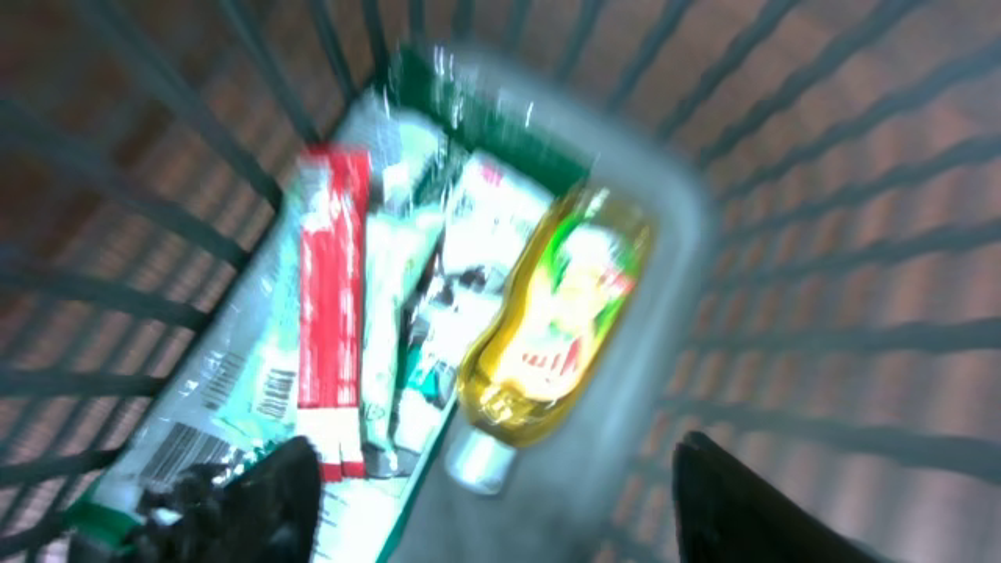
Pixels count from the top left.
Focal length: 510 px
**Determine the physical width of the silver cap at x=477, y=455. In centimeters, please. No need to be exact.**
3 centimeters

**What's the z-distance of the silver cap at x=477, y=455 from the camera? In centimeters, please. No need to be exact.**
25 centimeters

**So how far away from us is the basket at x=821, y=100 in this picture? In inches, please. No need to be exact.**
9 inches

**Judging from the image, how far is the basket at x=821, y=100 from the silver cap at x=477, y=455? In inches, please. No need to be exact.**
9 inches

